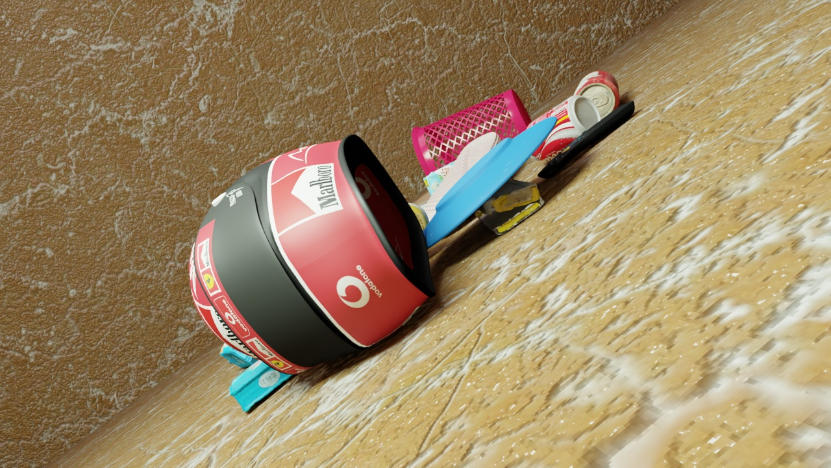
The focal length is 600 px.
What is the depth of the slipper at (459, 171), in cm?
94.0
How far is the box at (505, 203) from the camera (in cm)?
71.6
